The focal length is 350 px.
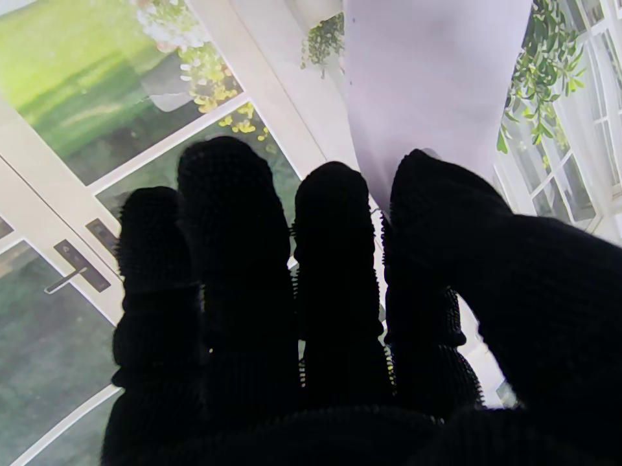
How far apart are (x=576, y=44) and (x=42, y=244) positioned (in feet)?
3.171

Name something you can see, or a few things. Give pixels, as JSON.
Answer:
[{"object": "white label", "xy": [431, 90]}]

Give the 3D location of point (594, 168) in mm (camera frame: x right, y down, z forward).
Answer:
(619, -141, 756)

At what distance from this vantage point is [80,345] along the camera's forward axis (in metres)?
0.437

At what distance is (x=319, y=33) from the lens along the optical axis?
1.511 feet

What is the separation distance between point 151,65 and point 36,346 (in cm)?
35.3

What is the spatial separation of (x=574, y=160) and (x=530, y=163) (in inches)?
6.19

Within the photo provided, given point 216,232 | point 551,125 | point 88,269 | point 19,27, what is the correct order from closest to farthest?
point 216,232 < point 19,27 < point 88,269 < point 551,125

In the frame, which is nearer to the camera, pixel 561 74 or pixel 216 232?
pixel 216 232

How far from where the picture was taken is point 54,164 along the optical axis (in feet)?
1.259

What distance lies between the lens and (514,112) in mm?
610

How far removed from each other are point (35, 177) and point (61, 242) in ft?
0.247

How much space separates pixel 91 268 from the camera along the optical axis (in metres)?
0.422

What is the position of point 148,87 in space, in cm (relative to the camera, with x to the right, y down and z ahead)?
(-18.3, -16.5, 39.9)

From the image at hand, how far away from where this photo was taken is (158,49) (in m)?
0.395

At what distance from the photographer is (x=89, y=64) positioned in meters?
0.375

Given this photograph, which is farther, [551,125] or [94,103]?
[551,125]

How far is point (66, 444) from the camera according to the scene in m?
0.461
